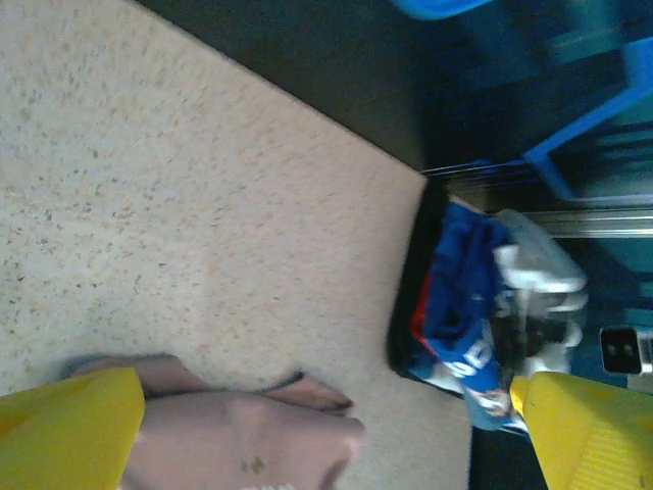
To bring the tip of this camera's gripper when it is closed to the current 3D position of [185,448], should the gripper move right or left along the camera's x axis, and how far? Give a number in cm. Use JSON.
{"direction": "left", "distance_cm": 9.0}

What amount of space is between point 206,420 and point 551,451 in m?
0.233

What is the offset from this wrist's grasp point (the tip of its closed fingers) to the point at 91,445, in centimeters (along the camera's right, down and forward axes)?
(-4.7, 0.5, -1.7)

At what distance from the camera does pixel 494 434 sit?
0.692 metres

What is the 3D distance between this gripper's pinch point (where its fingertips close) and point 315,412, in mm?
286

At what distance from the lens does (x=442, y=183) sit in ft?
1.897

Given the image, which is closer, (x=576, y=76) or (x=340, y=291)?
(x=576, y=76)

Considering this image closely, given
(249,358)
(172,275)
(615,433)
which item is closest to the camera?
(615,433)

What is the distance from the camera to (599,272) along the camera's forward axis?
2.077 feet

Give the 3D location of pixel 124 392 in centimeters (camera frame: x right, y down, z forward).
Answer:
(-4.4, 3.3, 8.7)

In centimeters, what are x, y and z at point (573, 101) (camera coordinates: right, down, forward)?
(20.8, -12.0, 33.0)

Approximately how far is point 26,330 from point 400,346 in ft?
1.211

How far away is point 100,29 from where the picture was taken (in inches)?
9.42

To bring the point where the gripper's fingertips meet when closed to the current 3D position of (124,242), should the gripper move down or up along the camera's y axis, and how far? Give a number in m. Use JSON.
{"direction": "up", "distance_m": 0.036}

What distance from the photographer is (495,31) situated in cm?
25.7

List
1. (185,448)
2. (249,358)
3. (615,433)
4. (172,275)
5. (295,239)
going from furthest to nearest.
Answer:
(295,239), (249,358), (172,275), (185,448), (615,433)

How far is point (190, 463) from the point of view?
250 mm

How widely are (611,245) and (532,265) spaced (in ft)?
0.936

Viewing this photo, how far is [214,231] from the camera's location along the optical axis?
30.2 centimetres

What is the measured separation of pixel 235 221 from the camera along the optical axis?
315mm

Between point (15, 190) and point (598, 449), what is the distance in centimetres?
26.3

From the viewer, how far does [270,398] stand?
333 mm

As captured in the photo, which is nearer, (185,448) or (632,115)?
(185,448)

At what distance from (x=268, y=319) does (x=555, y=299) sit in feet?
1.156

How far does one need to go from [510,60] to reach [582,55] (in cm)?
4.6

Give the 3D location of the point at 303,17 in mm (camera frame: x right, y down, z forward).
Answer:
(-15, -149, 259)

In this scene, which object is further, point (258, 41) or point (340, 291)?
point (340, 291)
